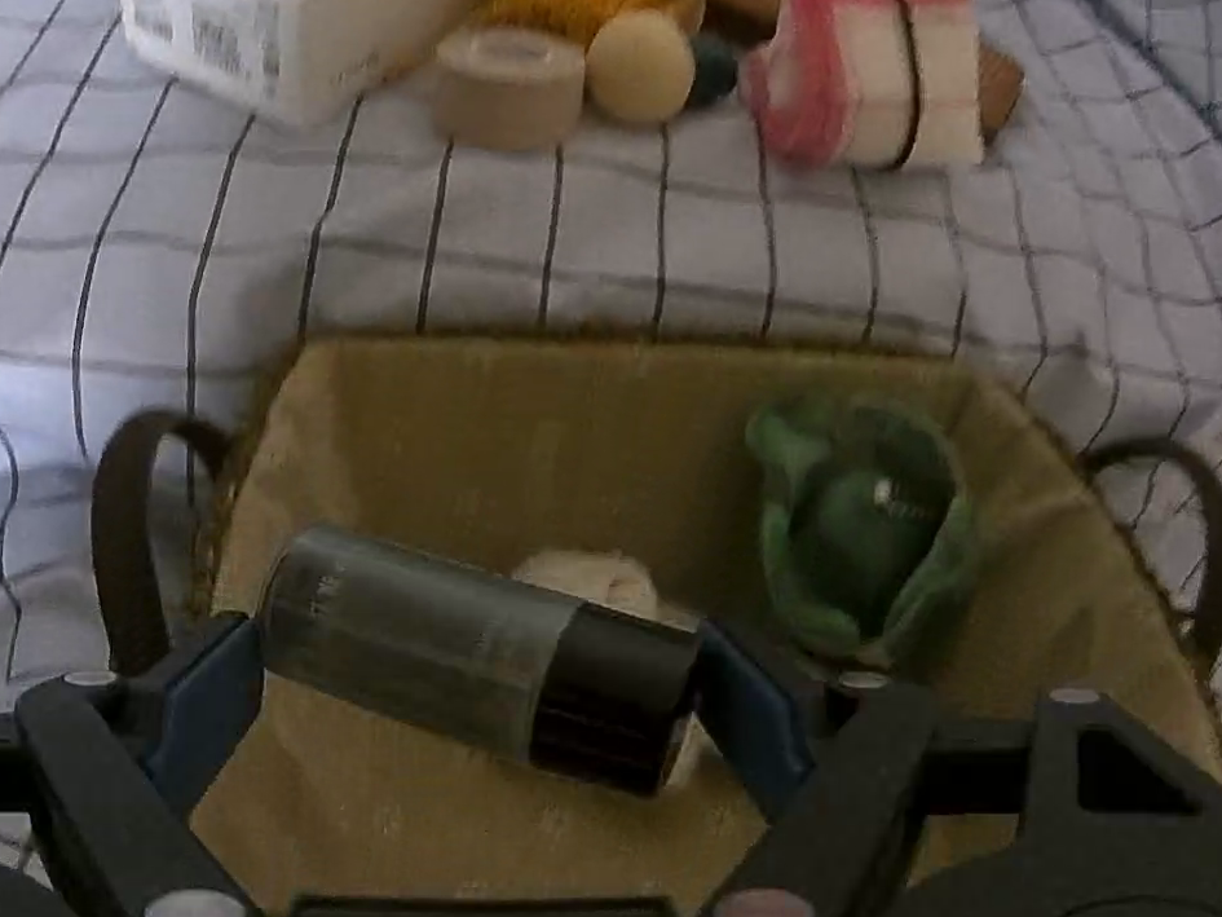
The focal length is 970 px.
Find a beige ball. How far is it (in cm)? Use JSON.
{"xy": [635, 69], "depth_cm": 29.5}
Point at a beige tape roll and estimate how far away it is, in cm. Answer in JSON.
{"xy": [506, 79], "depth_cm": 27.7}
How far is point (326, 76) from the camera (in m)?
0.292
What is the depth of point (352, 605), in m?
0.134
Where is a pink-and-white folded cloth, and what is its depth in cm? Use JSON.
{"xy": [869, 61], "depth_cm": 27.0}
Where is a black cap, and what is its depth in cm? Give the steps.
Pixel: (616, 697)
Edges: (592, 780), (638, 619)
Size in pixels = sqrt((638 - 592)**2 + (780 - 619)**2) = 167 px
Physical size ~ 2.3 cm
Depth = focal length * physical size / size in pixels = 970 * 2.3 / 167 = 13.4 cm
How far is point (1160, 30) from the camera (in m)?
0.378
